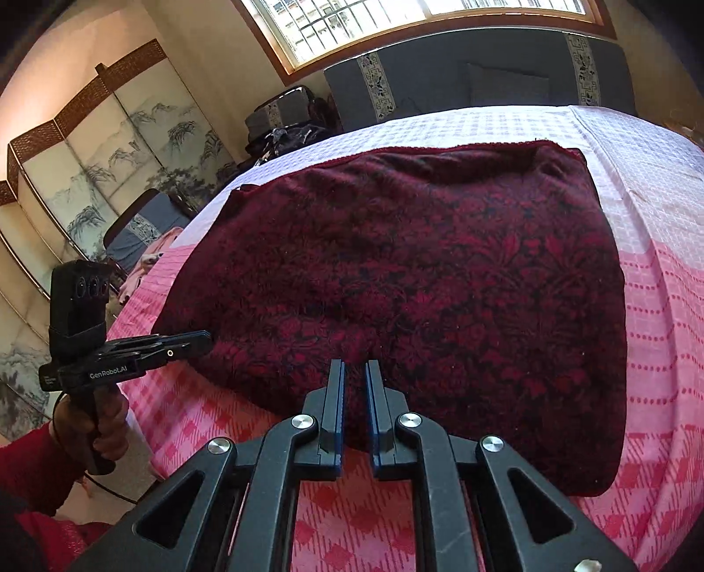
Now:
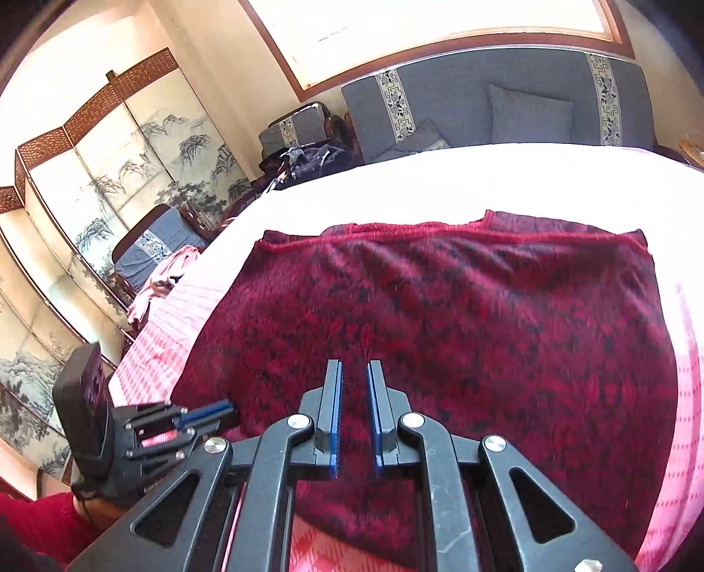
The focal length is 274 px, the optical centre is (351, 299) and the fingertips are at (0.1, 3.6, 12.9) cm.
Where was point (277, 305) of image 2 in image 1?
[247, 233]
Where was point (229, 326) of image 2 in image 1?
[206, 262]
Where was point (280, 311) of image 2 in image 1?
[250, 238]
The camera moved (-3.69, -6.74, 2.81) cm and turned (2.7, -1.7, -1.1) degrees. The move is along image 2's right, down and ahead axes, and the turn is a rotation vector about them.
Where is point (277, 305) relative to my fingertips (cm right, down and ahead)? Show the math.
Same point in image 1: (247, 233)
Lens distortion: too large to triangulate
Depth ≈ 23.1 cm
Right of the camera ≈ -6.4 cm
Down from the camera ≈ 0.5 cm
From the fingertips = (right, down, depth) - fingertips = (-6.4, 0.5, 23.1) - (0.1, 3.6, 12.9) = (-6.5, -3.1, 10.2) cm
Would closing now pinch that exact spot? no
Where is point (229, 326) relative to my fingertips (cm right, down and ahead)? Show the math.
Same point in image 1: (206, 262)
Lens distortion: too large to triangulate
Depth ≈ 24.7 cm
Right of the camera ≈ -11.9 cm
Down from the camera ≈ 2.6 cm
From the fingertips = (right, down, depth) - fingertips = (-11.9, 2.6, 24.7) - (0.1, 3.6, 12.9) = (-12.0, -1.0, 11.8) cm
Would closing now pinch that exact spot? no
